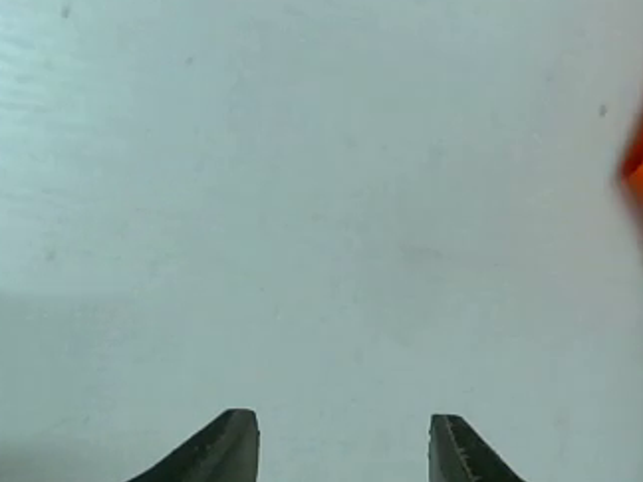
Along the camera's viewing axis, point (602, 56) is 44.5 centimetres out.
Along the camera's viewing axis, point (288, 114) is 30.4 centimetres out.
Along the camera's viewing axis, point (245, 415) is 14.2 centimetres out.
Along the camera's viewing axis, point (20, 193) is 24.1 centimetres out.
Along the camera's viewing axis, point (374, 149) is 33.3 centimetres out.
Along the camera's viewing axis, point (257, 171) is 29.5 centimetres out.
